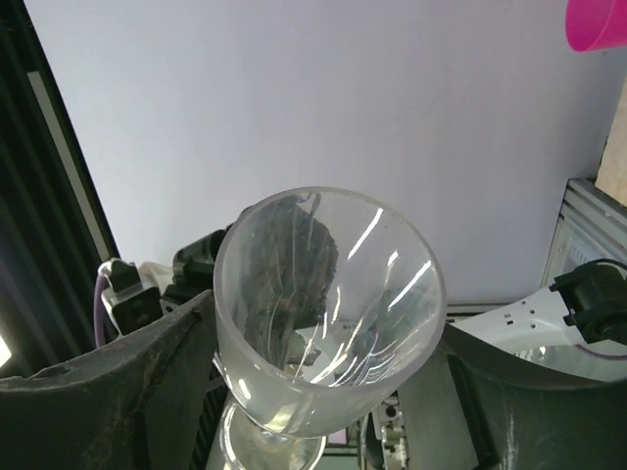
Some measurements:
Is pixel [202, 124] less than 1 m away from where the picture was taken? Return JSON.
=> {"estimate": true}
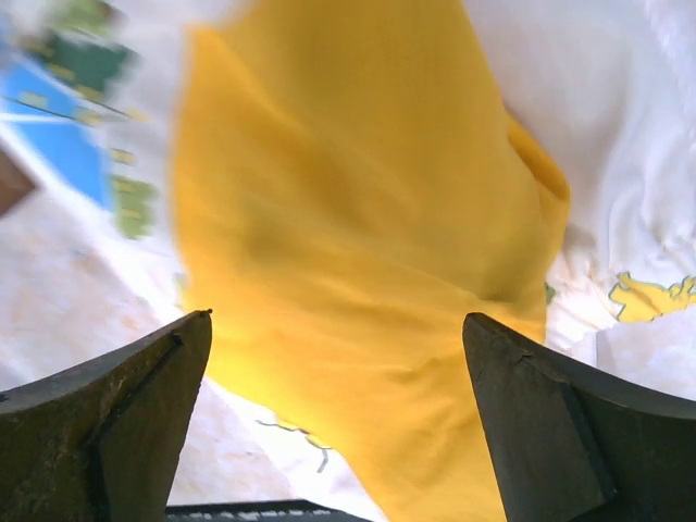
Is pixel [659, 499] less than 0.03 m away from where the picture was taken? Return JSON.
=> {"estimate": false}
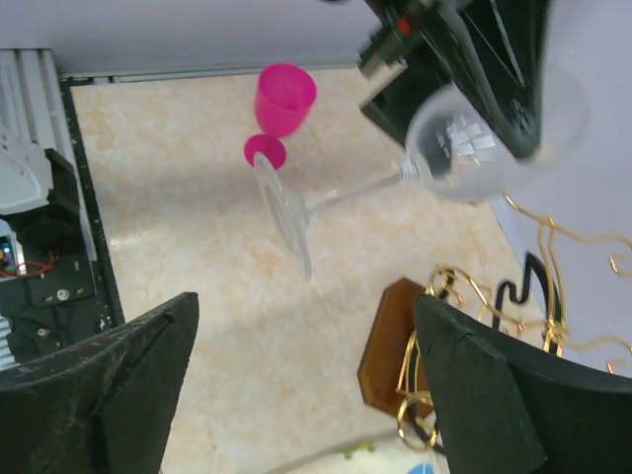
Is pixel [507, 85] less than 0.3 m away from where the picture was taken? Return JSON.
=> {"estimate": true}
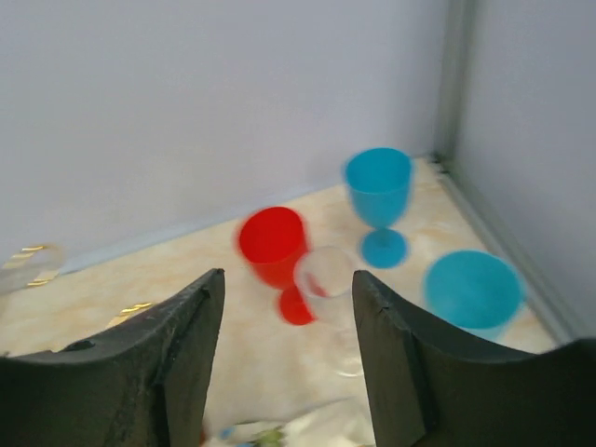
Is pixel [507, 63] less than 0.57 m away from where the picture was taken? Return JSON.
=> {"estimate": true}
